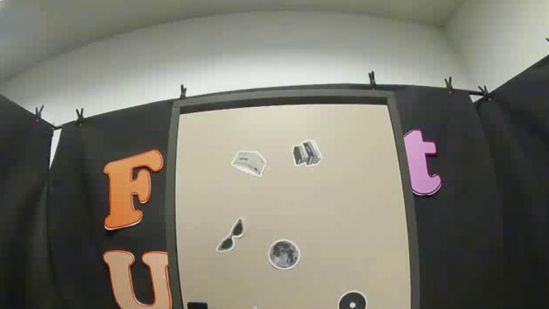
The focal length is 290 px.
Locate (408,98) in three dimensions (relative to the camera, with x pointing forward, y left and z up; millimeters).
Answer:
(1113, -553, 296)

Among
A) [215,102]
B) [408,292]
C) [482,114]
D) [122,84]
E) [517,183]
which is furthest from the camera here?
[122,84]

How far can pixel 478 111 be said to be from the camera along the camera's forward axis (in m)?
1.048

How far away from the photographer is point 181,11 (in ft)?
5.854

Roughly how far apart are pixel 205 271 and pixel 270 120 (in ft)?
0.936

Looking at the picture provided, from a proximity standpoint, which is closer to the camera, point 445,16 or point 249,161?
point 249,161

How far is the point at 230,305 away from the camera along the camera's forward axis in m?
0.355

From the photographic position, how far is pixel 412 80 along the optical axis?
1551 millimetres

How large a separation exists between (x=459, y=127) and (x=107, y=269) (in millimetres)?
1541

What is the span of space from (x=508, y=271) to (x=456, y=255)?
0.791ft

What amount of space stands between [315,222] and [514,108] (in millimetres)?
1031

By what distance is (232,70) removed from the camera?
5.191 ft

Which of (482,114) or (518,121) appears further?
(482,114)

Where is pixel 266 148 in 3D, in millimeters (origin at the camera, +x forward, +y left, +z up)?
(445, 12, 11)

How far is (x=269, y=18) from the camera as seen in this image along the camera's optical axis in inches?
70.53

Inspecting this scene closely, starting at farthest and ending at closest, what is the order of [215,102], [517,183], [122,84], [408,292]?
[122,84], [517,183], [215,102], [408,292]

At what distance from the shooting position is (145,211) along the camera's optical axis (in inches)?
36.38

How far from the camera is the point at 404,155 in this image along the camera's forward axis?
17.03 inches

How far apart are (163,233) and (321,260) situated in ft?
2.248

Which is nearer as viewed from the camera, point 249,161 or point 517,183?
point 249,161

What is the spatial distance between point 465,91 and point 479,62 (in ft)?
2.045

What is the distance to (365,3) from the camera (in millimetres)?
1755

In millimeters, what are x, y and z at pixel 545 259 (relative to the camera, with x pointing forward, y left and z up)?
(570, -898, -333)
